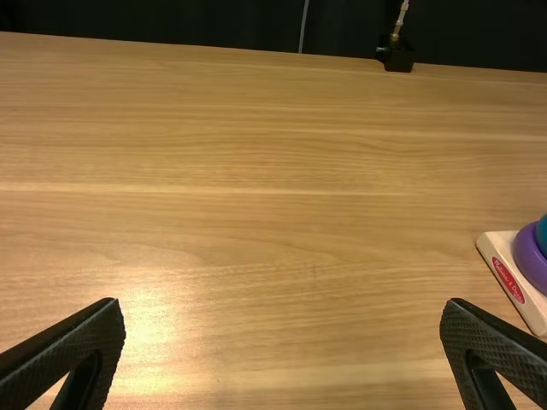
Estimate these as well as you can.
Operator: Need to know how much deeper point (332, 118) is than point (496, 196). Give it in centimetres. Leave out the unit.
Robot: 7.9
Operator: What's the depth to point (131, 362)? Give it in centimetres. Leave out the unit.
Robot: 19.3
Operator: Out of point (61, 155) and point (138, 20), which is closer in?
Robot: point (61, 155)
Operator: distance from camera to point (225, 238)? Give it in centimetres. Leave out the unit.
Robot: 26.7
